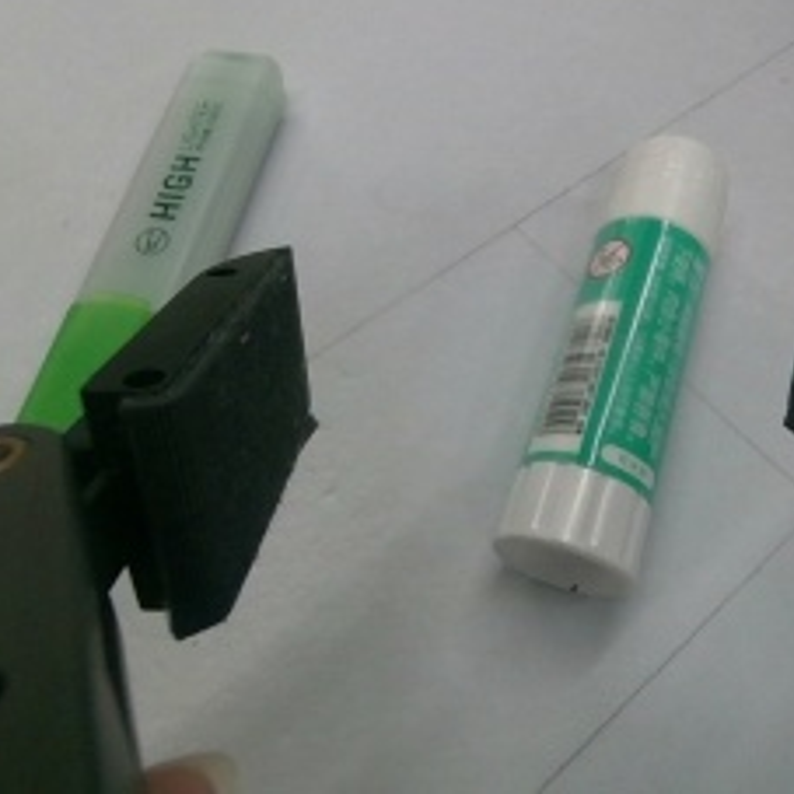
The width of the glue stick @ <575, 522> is 0.9 inches.
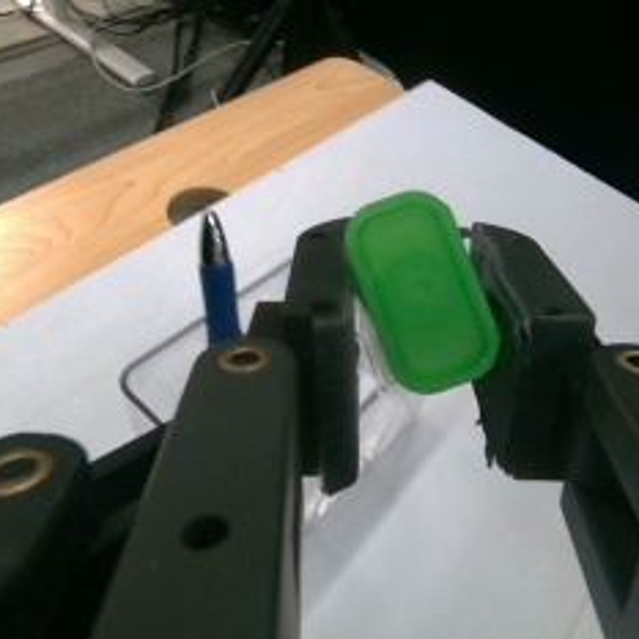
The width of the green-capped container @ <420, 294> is 0.7 inches.
